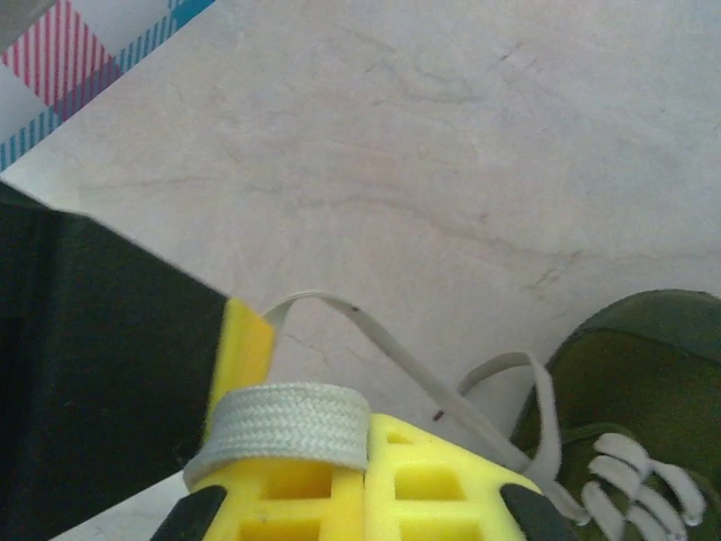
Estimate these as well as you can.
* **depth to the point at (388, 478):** 0.067 m
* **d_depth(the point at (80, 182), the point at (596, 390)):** 0.181 m
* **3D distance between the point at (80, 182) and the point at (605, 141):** 0.431 m
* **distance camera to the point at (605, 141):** 0.312 m
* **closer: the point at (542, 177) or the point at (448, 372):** The point at (448, 372)
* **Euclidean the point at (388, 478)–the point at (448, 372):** 0.204 m
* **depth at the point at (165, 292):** 0.084 m
